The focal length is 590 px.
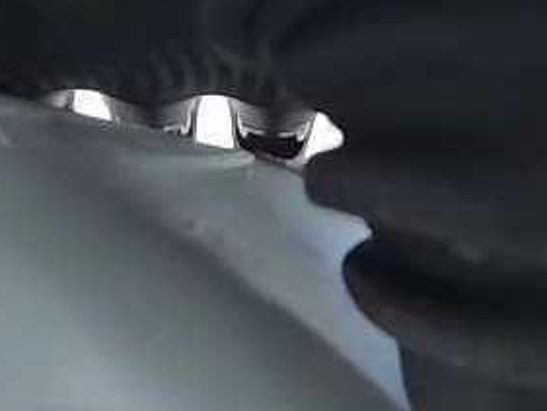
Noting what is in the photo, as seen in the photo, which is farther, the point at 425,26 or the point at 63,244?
the point at 63,244

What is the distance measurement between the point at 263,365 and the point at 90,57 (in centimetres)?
4.9

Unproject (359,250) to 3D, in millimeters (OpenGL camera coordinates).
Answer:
(10, -5, -70)

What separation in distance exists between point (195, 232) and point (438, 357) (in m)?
0.039

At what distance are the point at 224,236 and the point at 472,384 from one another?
0.132 ft

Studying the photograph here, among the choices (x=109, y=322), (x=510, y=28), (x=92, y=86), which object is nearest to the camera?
(x=510, y=28)

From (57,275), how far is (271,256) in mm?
29

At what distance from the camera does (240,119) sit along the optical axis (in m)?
0.127

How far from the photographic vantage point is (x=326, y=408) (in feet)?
0.251

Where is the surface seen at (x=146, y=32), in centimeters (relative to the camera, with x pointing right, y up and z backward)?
(-1.6, 2.1, -8.2)

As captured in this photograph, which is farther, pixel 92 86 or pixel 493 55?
pixel 92 86

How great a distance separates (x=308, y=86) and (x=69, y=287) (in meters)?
0.039

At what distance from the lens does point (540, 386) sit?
0.057m

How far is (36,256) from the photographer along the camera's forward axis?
0.253 ft

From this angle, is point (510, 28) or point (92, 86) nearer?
point (510, 28)

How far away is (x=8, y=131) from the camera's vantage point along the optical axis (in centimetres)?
8.5

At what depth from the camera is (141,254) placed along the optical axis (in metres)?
0.081

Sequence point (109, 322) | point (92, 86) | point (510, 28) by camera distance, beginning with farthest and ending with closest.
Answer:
1. point (92, 86)
2. point (109, 322)
3. point (510, 28)

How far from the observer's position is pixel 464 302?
0.060 meters

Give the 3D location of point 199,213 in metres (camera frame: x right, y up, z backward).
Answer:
(-0.011, -0.001, -0.087)

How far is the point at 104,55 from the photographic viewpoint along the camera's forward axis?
0.288 feet

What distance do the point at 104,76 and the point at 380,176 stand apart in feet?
0.164

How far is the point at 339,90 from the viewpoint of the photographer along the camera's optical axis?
63 mm
